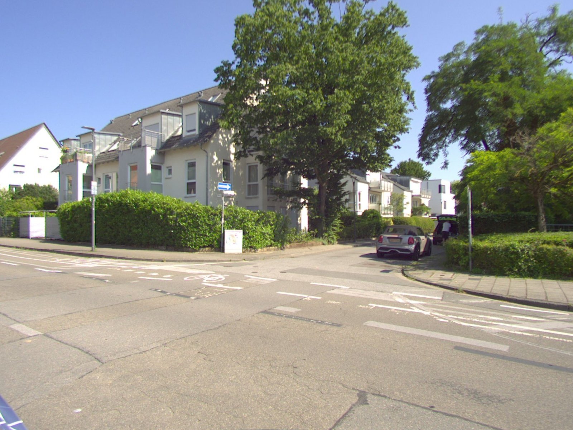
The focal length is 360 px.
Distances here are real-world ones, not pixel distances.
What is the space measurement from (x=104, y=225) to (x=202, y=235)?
23.2 feet

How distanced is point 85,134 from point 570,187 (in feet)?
109

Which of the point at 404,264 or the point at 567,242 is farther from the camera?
the point at 404,264

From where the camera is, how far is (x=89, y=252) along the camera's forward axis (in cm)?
1688

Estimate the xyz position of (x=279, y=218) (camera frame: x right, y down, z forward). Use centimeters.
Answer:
(-37, 18, 1809)

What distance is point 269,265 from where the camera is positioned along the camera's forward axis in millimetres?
13132

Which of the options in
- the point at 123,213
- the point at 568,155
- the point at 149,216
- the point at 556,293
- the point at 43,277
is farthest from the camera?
the point at 123,213

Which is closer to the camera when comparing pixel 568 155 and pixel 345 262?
pixel 568 155

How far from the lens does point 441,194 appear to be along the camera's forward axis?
7169cm

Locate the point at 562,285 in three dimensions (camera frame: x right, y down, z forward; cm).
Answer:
(638, 158, 860)

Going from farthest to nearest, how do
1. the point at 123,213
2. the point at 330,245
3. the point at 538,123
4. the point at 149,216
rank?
the point at 538,123 > the point at 330,245 > the point at 123,213 > the point at 149,216

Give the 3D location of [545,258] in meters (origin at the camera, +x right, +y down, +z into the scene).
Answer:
(6.58, 1.06, 9.43)

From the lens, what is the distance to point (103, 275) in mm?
9768

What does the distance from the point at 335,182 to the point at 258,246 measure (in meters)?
8.59

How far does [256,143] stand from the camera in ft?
65.8

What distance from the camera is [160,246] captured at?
56.3 feet

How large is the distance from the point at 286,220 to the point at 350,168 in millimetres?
6874

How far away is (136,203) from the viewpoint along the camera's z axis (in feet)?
57.8

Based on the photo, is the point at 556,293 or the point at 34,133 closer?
the point at 556,293

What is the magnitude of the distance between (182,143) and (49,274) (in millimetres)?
14861

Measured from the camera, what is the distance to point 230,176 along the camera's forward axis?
2399 centimetres

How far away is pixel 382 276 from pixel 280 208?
15856mm

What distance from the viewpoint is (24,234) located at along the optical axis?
87.3 ft
